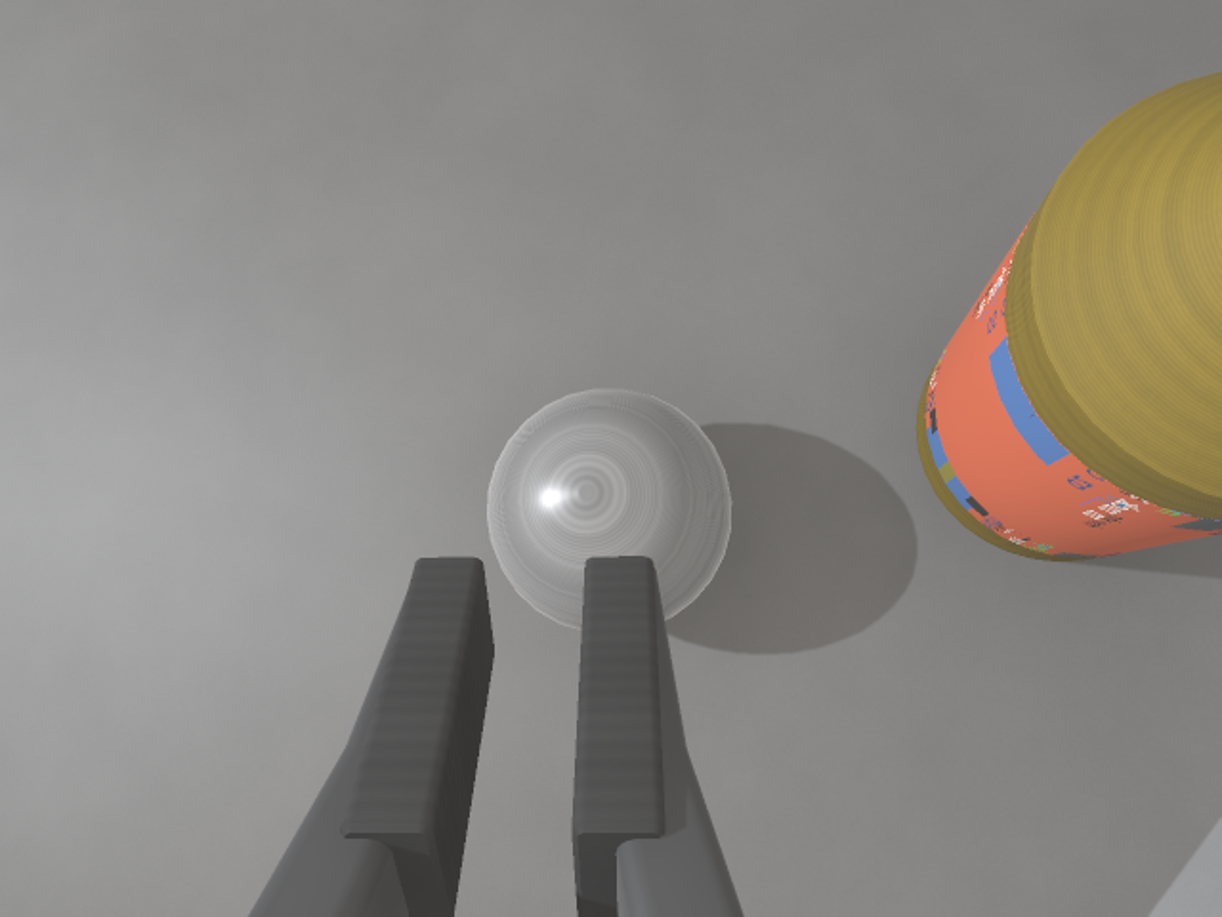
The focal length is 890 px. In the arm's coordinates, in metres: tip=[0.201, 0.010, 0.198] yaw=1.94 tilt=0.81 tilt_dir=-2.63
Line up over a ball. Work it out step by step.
Ball: at (608, 499)
Spot straight below the gripper: (648, 615)
Offset right in the picture ≈ -0.006 m
Offset up in the picture ≈ 0.024 m
Picture right, in the arm's axes = (cos(yaw), sin(yaw)) = (cos(1.94), sin(1.94)) = (-0.361, 0.933)
Picture up, in the arm's axes = (-sin(yaw), cos(yaw)) = (-0.933, -0.361)
Move = offset right × picture right + offset up × picture up = -0.006 × (-0.361, 0.933) + 0.024 × (-0.933, -0.361) = (-0.020, -0.014) m
Goal = tip + move = (0.201, 0.010) + (-0.020, -0.014) = (0.181, -0.004) m
Length of the move = √((-0.020)² + (-0.014)²) = 0.024 m
Lined up already (within 0.02 m)? 0.024 ≥ 0.02, so no
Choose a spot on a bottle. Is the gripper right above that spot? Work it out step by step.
Bottle: at (1096, 352)
Spot straight below the gripper: (648, 615)
Offset right in the picture ≈ 0.073 m
Offset up in the picture ≈ 0.035 m
Picture right, in the arm's axes = (cos(yaw), sin(yaw)) = (cos(1.94), sin(1.94)) = (-0.361, 0.933)
Picture up, in the arm's axes = (-sin(yaw), cos(yaw)) = (-0.933, -0.361)
Move = offset right × picture right + offset up × picture up = 0.073 × (-0.361, 0.933) + 0.035 × (-0.933, -0.361) = (-0.059, 0.055) m
Goal = tip + move = (0.201, 0.010) + (-0.059, 0.055) = (0.142, 0.065) m
Length of the move = √((-0.059)² + 0.055²) = 0.081 m
Lined up (within 0.02 m)? 0.081 ≥ 0.02, so no
